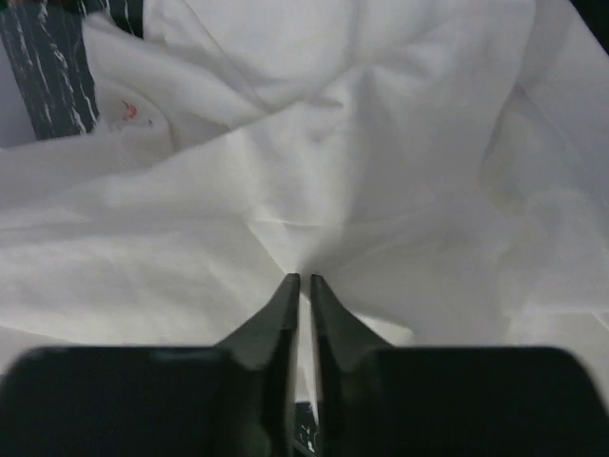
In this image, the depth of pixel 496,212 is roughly 16.7 cm.
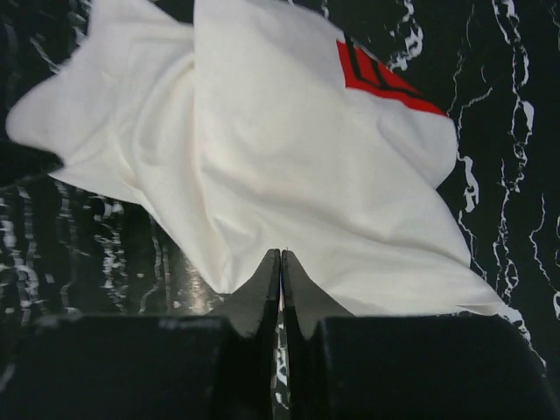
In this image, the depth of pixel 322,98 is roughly 27.5 cm.
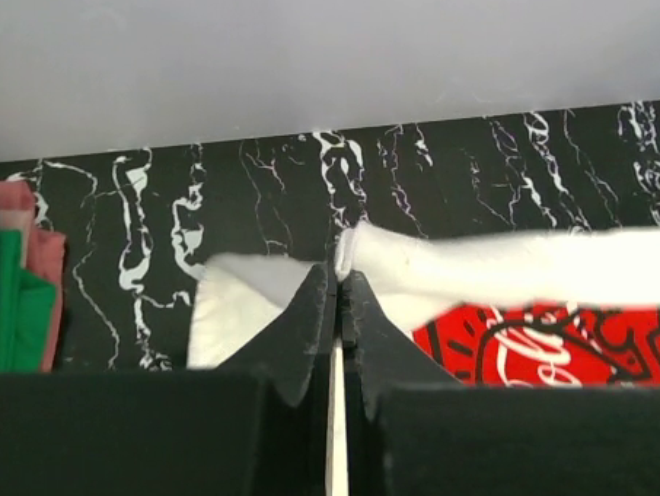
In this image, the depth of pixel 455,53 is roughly 42.2 cm.
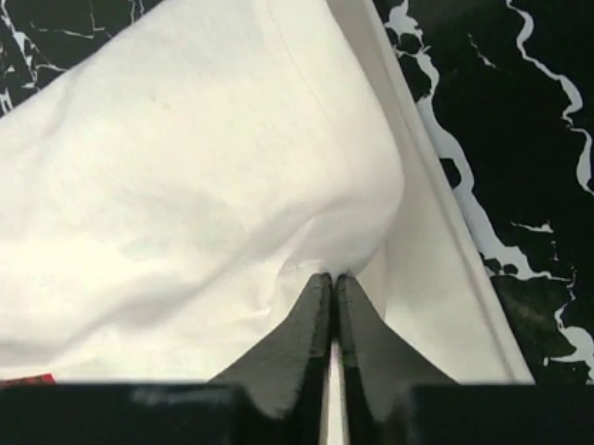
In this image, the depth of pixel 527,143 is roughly 15.3 cm.
